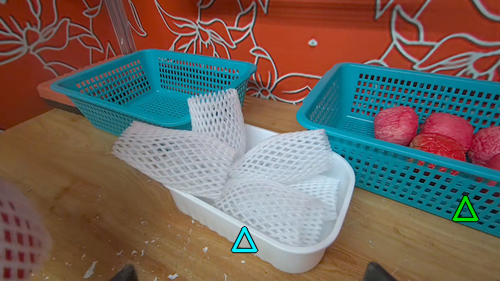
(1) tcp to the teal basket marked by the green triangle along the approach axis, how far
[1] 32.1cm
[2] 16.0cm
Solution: 2
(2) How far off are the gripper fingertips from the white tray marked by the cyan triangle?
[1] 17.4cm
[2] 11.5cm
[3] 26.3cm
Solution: 1
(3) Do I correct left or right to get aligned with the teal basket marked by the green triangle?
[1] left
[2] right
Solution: 2
